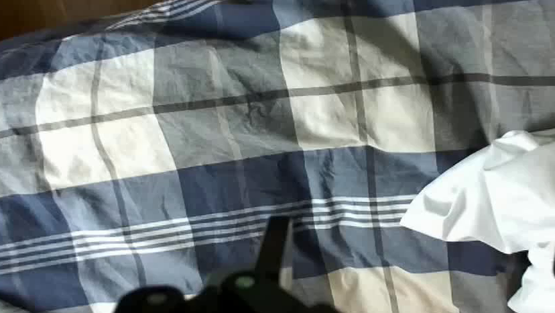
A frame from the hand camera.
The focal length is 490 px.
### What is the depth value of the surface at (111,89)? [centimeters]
60.0 cm.

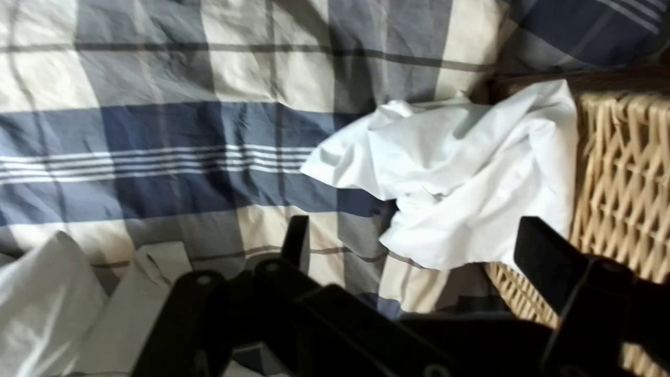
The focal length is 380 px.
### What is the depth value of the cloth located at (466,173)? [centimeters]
40.5 cm.

